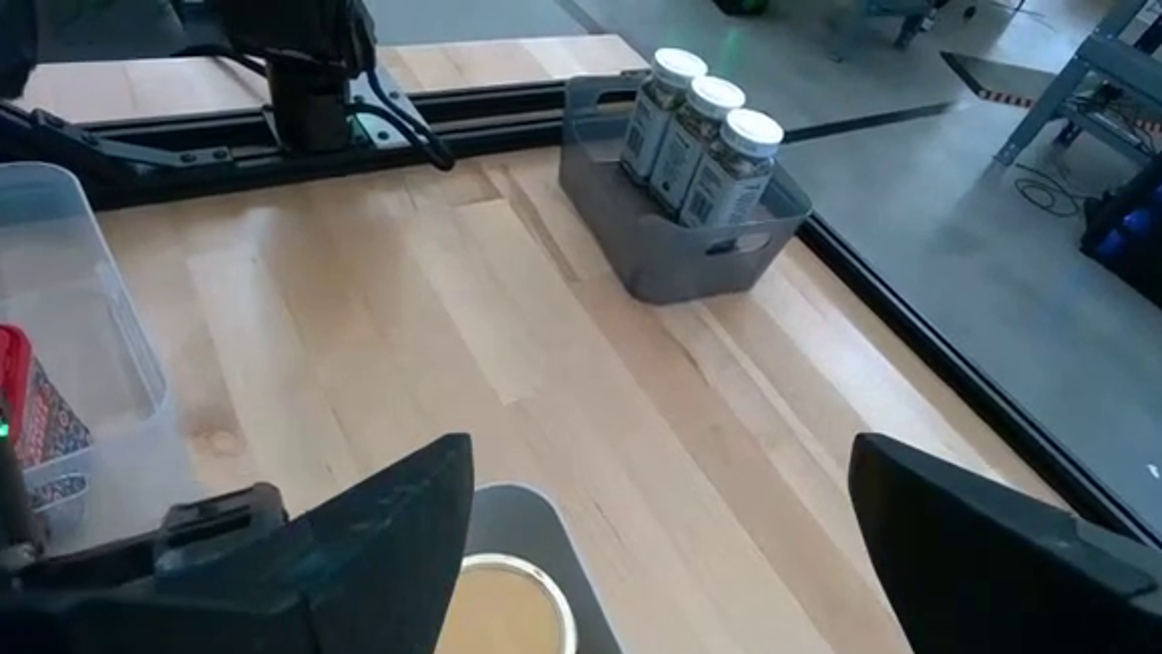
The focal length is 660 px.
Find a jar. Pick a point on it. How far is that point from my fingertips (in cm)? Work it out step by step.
Where the fingertips would meet: at (665, 474), depth ≈ 10.9 cm
Jar: at (676, 67), depth ≈ 52.7 cm
Forward = object depth - fingertip depth = 52.7 - 10.9 = 41.8 cm
Right of the fingertips ≈ 5.0 cm
Down from the fingertips ≈ -25.7 cm
Total distance = sqrt(forward^2 + right^2 + down^2) = sqrt(41.8^2 + 5.0^2 + (-25.7)^2) = 49.3 cm
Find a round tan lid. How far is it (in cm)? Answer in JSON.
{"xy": [507, 642], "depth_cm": 21.6}
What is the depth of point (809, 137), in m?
2.682
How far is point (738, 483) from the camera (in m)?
0.419
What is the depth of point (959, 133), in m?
3.051
